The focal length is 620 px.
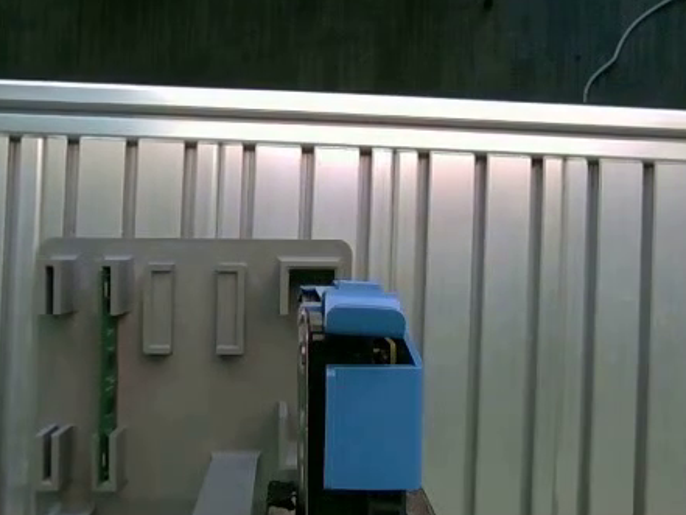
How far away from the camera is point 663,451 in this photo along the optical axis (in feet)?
1.433

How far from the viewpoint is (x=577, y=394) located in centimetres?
43.2

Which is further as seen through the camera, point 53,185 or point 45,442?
point 53,185

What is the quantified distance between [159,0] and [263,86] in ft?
0.893

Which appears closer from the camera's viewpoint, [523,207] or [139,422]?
[139,422]

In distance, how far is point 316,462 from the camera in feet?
0.410

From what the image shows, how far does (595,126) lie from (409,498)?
0.370 m

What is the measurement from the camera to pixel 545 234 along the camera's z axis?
43.2 cm

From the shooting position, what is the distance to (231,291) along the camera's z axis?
39.6 centimetres

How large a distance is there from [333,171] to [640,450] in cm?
28.6

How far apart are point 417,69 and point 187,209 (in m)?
0.940

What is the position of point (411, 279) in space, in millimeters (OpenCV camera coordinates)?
(46, 15, 423)

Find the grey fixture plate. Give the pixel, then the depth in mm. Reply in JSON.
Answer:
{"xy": [187, 397], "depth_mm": 399}

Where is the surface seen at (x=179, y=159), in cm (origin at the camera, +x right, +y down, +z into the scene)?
(-11.0, -6.6, 40.9)

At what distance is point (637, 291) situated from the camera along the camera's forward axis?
1.433 feet

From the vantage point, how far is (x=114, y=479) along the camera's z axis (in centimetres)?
37.6

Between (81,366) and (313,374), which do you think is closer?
(313,374)

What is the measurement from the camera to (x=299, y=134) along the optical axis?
0.415 m
